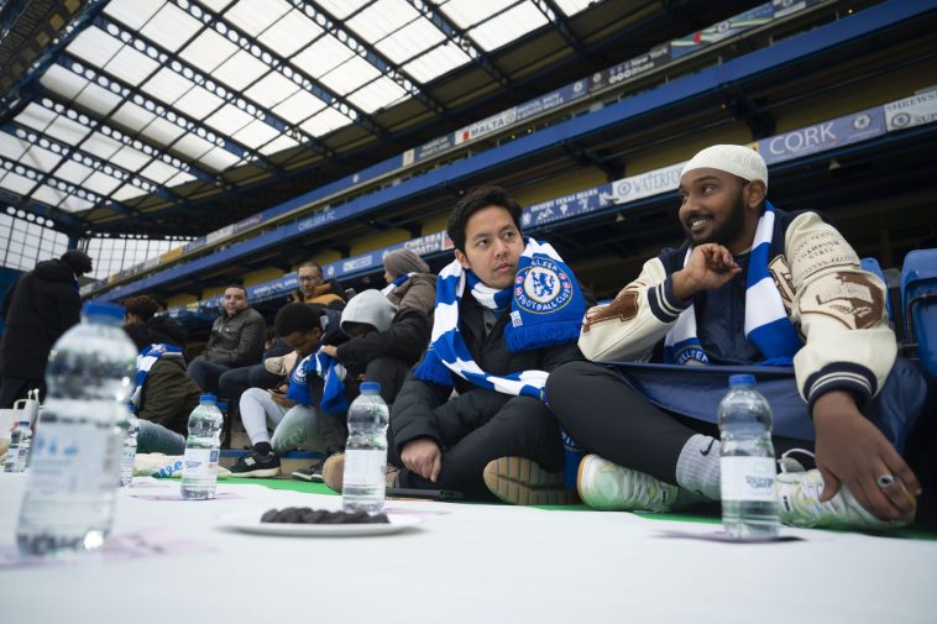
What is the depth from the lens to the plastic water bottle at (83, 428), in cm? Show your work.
Opposite edges: (99, 303), (57, 553)
True size across the view ≈ 24.8 cm
Size in pixels = √((99 - 57)² + (553 - 303)²) = 254 px
Focal length ≈ 580 px
Depth = focal length · true size / size in pixels = 580 · 24.8 / 254 = 56.6 cm
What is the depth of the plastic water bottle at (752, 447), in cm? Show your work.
Opposite edges: (741, 374), (750, 540)
True size across the view ≈ 25.6 cm
Size in pixels = √((750 - 741)² + (540 - 374)²) = 166 px
Depth = focal length · true size / size in pixels = 580 · 25.6 / 166 = 89.4 cm
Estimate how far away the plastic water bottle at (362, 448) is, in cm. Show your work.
Opposite edges: (370, 381), (362, 511)
True size across the view ≈ 24.4 cm
Size in pixels = √((370 - 362)² + (511 - 381)²) = 130 px
Depth = focal length · true size / size in pixels = 580 · 24.4 / 130 = 108.9 cm
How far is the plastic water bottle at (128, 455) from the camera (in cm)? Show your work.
Opposite edges: (133, 413), (124, 487)
True size across the view ≈ 23.3 cm
Size in pixels = √((133 - 124)² + (487 - 413)²) = 75 px
Depth = focal length · true size / size in pixels = 580 · 23.3 / 75 = 180.2 cm
